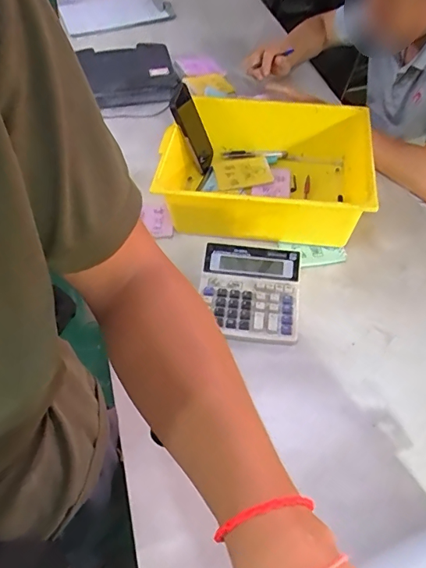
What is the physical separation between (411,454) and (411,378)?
0.107 meters

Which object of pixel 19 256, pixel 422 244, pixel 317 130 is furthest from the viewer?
pixel 317 130

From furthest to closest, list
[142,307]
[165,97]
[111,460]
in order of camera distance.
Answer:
[165,97] → [111,460] → [142,307]

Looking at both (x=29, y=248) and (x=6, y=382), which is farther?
(x=6, y=382)

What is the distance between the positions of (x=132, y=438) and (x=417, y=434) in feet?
1.234

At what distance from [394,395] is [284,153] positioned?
51.6 cm

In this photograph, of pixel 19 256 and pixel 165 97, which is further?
pixel 165 97

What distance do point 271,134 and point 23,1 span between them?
726 millimetres

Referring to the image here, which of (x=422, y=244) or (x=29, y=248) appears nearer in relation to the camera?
(x=29, y=248)

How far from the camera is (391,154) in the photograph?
0.995 metres

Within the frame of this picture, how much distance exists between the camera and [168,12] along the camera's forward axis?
137.3cm

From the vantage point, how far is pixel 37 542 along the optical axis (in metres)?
0.467

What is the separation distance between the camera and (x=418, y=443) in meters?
0.598

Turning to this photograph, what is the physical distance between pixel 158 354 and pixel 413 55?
3.479ft

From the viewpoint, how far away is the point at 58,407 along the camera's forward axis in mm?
472

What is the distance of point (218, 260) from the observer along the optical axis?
0.752 meters

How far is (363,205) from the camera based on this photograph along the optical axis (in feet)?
2.279

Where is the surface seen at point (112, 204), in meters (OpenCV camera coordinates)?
(-0.069, -0.055, 0.313)

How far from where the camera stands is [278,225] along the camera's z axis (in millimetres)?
773

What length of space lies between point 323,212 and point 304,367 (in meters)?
0.242

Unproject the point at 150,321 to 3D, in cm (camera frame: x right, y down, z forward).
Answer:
(-4.4, 2.6, 31.8)

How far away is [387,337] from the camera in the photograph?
695mm

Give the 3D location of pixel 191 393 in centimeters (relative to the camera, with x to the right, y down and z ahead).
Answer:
(-1.3, 6.6, 27.6)
